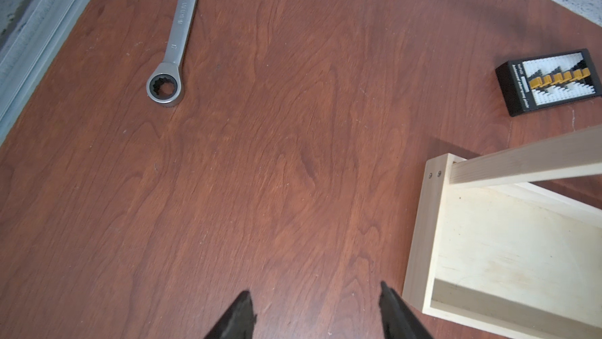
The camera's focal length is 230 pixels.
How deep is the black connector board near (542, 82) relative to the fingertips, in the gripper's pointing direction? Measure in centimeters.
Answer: 25.3 cm
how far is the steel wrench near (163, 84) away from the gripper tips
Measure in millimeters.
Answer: 261 mm
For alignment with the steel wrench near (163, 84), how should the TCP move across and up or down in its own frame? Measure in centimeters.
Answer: 16.7 cm left and 5.2 cm up
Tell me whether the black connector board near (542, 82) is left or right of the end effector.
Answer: right
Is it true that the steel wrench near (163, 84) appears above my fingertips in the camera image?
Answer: yes
